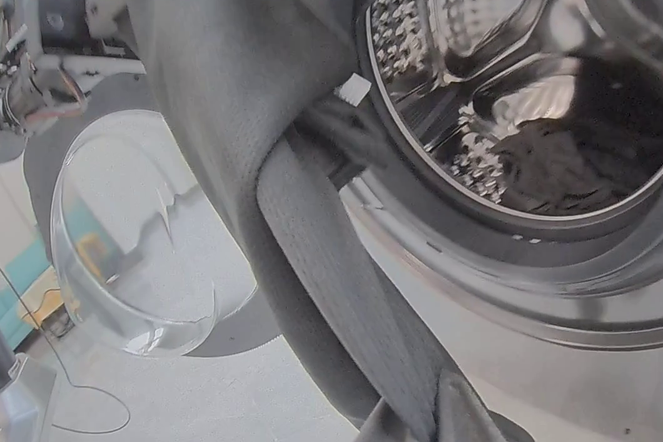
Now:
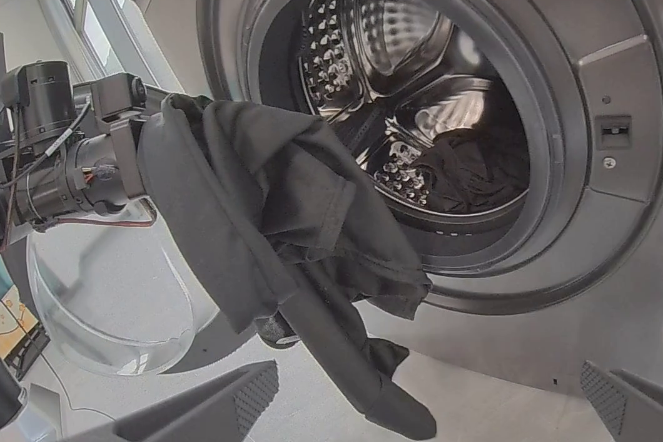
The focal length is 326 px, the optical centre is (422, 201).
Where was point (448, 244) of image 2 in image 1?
[527, 252]
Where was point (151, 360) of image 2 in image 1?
[166, 337]
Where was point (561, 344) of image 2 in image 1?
[651, 391]
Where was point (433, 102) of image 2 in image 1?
[514, 89]
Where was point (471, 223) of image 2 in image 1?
[559, 229]
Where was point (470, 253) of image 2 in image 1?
[561, 265]
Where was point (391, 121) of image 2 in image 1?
[465, 110]
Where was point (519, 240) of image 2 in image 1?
[638, 253]
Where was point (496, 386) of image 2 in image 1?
[552, 424]
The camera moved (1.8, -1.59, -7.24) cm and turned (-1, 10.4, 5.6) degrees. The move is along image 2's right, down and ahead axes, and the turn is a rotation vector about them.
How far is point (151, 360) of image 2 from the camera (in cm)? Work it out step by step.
Same point in image 1: (166, 337)
Lens distortion: too large to triangulate
Depth ≈ 29.5 cm
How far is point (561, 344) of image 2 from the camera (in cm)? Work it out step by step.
Same point in image 1: (651, 391)
Lens distortion: too large to triangulate
Depth ≈ 34.6 cm
